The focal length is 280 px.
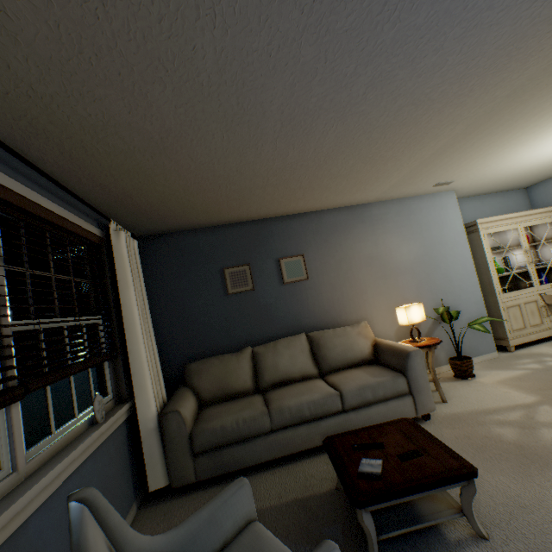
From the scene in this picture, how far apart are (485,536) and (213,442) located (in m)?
1.82

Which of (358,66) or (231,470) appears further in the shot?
(231,470)

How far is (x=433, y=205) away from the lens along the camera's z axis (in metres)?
4.07

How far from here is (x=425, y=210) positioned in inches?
159

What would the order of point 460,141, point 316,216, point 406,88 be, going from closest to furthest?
point 406,88 < point 460,141 < point 316,216

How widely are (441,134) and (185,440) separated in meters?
3.32

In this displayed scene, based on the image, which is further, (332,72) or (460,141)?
(460,141)

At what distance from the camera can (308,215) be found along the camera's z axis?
377cm

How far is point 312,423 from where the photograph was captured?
96.7 inches

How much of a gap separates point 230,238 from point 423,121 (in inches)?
93.2

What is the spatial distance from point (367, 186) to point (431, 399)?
92.4 inches

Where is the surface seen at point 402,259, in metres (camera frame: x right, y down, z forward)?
(1.78, -0.24, 3.89)

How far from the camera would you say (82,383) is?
10.2 metres

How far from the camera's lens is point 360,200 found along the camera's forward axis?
3732 millimetres

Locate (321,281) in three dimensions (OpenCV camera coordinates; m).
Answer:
(0.60, 0.07, 3.69)

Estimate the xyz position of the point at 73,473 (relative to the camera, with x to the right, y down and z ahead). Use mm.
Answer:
(-1128, 1099, 1539)

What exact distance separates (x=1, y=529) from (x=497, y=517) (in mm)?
2345

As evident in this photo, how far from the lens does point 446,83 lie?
66.4 inches

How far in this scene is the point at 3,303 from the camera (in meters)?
1.35

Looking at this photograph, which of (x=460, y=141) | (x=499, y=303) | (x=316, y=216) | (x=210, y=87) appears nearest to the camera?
(x=210, y=87)

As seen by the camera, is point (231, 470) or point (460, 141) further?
point (460, 141)

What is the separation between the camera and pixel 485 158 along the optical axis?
308 cm

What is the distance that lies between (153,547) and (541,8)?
114 inches
